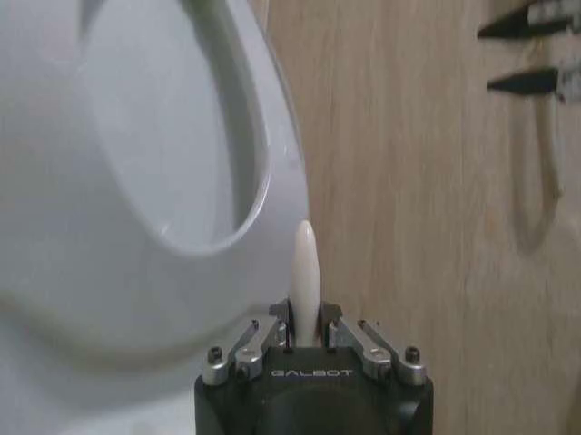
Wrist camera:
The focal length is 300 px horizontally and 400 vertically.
Query: Is the spot at pixel (236, 202) nearer the camera than the spot at pixel (66, 171), or is it the reverse?
Result: the spot at pixel (66, 171)
Query: Is the spot at pixel (183, 186) nearer the camera than the spot at pixel (103, 74), or is it the reverse?
Result: the spot at pixel (103, 74)
Query: Is the spot at pixel (534, 150) nearer the camera than the spot at pixel (320, 189), or is it the reverse?
Result: the spot at pixel (534, 150)
Query: From where this photo was taken, how far away is the spot at pixel (266, 124)?
Result: about 37.8 centimeters
